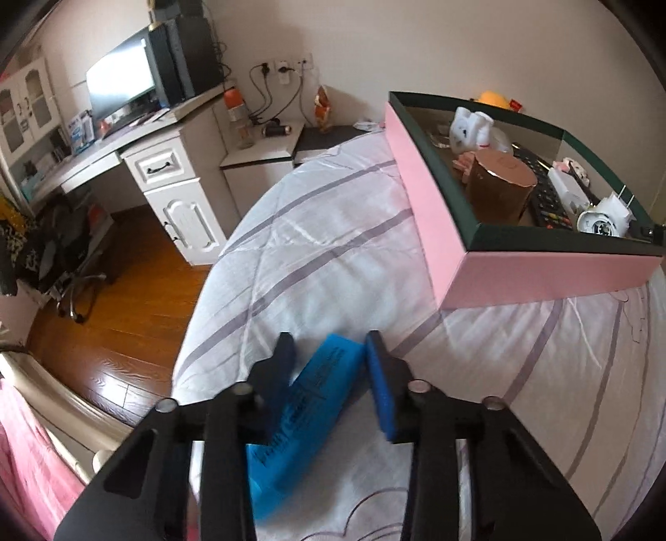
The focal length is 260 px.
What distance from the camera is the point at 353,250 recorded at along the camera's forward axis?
15.3 centimetres

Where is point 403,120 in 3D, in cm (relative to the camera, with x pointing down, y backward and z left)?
(-12.5, -17.5, -6.3)

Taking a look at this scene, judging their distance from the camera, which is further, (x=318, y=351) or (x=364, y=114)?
(x=364, y=114)

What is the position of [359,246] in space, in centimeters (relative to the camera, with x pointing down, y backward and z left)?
(-1.6, -15.5, -2.0)

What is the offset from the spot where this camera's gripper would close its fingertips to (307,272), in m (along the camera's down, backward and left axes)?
(-0.035, -0.014, 0.011)

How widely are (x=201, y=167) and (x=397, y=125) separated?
79.0 centimetres

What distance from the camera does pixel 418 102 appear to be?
0.736ft

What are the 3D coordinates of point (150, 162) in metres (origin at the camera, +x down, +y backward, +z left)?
(-0.385, -0.673, 0.607)

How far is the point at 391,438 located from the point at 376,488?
38 mm

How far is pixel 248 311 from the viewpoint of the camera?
132mm

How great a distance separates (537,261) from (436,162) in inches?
2.90

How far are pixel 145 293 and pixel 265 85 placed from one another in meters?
1.158

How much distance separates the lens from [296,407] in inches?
3.60

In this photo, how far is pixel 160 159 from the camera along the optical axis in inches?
26.35

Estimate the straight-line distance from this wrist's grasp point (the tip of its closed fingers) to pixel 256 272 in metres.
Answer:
0.058

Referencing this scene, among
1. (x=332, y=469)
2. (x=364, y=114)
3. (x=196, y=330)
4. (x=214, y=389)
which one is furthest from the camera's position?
(x=364, y=114)

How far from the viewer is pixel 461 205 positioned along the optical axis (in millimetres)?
97

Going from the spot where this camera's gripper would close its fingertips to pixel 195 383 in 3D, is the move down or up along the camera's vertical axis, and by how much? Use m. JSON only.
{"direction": "down", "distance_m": 0.021}

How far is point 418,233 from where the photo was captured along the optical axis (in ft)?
0.521

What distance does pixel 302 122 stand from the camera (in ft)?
3.434

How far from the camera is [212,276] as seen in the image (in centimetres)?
15.6

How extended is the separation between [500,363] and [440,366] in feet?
0.113

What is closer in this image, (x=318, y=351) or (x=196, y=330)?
(x=318, y=351)

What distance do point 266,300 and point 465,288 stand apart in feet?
0.337

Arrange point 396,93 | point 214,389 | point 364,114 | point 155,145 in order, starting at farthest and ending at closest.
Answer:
point 364,114
point 155,145
point 396,93
point 214,389

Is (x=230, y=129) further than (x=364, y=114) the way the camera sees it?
No

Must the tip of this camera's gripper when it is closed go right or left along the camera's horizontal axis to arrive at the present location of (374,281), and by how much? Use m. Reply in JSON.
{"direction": "right", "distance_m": 0.026}
